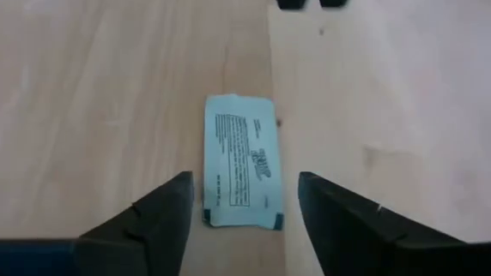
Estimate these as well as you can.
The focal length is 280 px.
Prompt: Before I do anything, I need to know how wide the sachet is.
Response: approximately 0.033 metres

